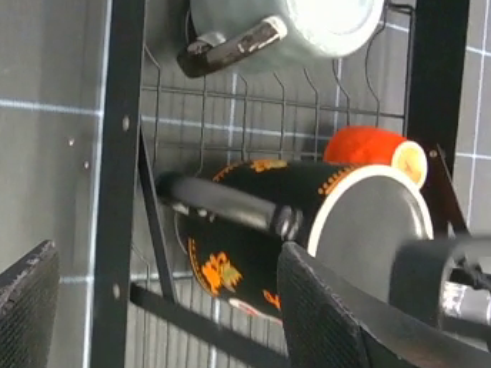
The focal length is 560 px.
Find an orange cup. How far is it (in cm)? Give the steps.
Location: (354, 143)
Endpoints: (332, 139), (427, 164)
Size in pixels = √((427 − 332)² + (164 − 139)²) = 98 px
True size ≈ 7.1 cm
Depth = focal length × true size / size in pixels = 560 × 7.1 / 98 = 40.6 cm
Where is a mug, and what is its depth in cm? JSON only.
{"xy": [351, 214], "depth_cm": 29.5}
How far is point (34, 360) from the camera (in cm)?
12.1
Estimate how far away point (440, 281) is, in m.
0.153
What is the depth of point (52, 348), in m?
0.355
